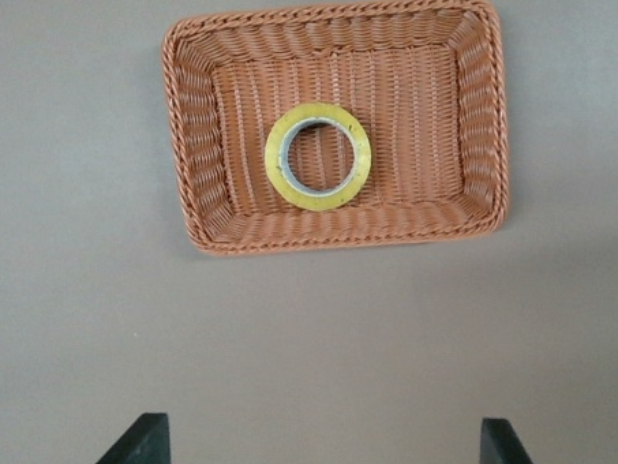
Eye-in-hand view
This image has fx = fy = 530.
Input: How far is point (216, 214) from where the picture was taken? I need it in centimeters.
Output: 60.7 cm
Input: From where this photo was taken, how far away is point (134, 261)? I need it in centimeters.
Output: 65.5 cm
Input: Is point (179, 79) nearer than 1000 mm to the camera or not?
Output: Yes
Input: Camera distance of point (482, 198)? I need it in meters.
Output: 0.566 m
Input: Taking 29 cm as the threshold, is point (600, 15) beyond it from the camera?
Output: Yes
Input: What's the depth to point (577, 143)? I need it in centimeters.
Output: 58.2 cm
